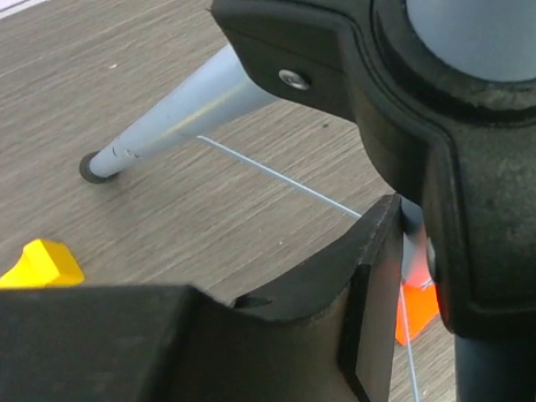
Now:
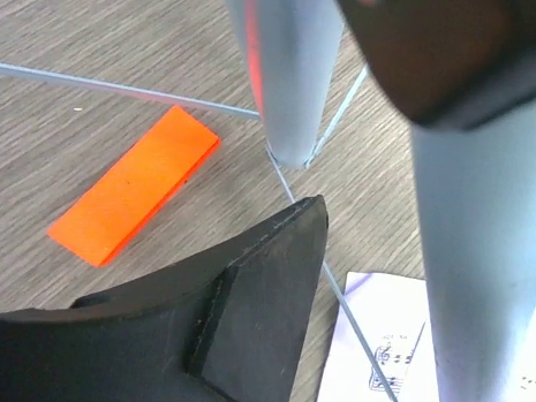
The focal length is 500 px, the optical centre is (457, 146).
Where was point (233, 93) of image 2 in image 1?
hidden
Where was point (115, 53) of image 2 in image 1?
hidden
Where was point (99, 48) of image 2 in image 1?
hidden
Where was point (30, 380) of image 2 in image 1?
on the gripper
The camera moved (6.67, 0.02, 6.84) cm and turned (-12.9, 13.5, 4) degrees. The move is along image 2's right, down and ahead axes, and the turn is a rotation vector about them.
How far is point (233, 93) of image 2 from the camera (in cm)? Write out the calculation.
Same point in image 1: hidden, so can't triangulate
Depth: about 25.6 cm
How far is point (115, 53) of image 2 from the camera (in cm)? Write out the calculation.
Same point in image 1: hidden, so can't triangulate
Depth: about 24.2 cm
